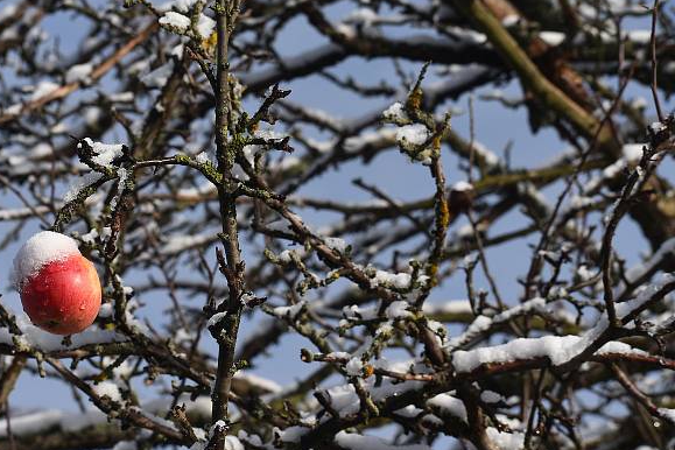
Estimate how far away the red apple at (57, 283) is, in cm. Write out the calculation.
Edge pixels: (57, 231), (57, 335)
Real size ≈ 7.0 cm
Apparent size = 335 - 231 = 104 px
Focal length ≈ 2820 px
Distance = focal length * real size / apparent size = 2820 * 7.0 / 104 = 189.8 cm
